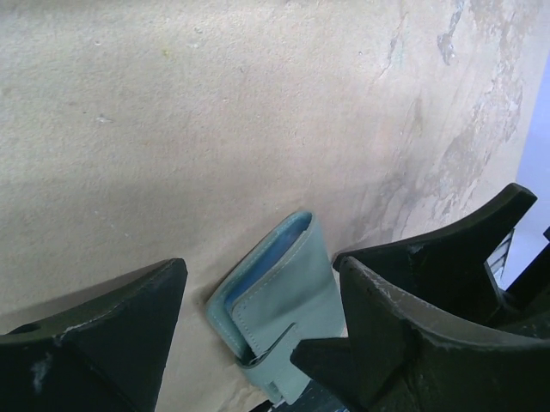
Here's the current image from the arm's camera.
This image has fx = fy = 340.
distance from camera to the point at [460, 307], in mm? 207
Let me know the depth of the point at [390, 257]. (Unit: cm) 21.7
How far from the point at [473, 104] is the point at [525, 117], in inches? 9.0
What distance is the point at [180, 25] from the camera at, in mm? 126
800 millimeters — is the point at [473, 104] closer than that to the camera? yes
